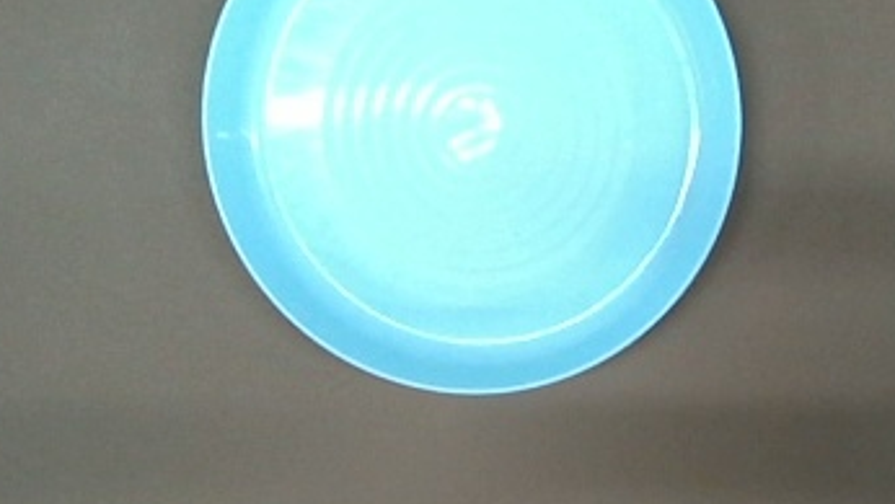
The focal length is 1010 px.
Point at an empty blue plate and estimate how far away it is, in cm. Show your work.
Location: (472, 120)
Endpoints: (207, 172), (734, 67)
Apparent size = √((734 − 207)² + (172 − 67)²) = 537 px
Actual size ≈ 18.6 cm
Distance = focal length × actual size / apparent size = 1010 × 18.6 / 537 = 35.0 cm
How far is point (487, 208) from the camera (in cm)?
36.1
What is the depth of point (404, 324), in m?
0.37
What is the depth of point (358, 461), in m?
0.38
